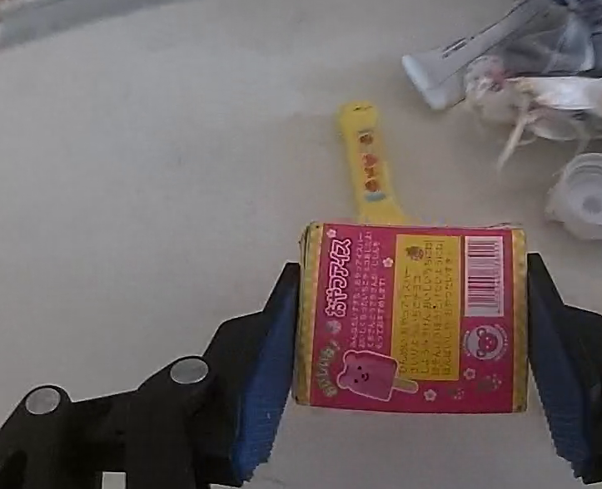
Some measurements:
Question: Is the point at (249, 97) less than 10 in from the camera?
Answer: Yes.

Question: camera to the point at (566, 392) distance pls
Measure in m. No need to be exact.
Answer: ~0.07 m.

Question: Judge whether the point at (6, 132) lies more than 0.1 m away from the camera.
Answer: Yes.

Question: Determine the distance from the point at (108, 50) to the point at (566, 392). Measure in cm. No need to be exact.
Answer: ~26 cm.

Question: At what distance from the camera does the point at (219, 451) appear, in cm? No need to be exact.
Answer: ~7 cm.

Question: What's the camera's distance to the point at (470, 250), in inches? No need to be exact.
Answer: ~4 in.

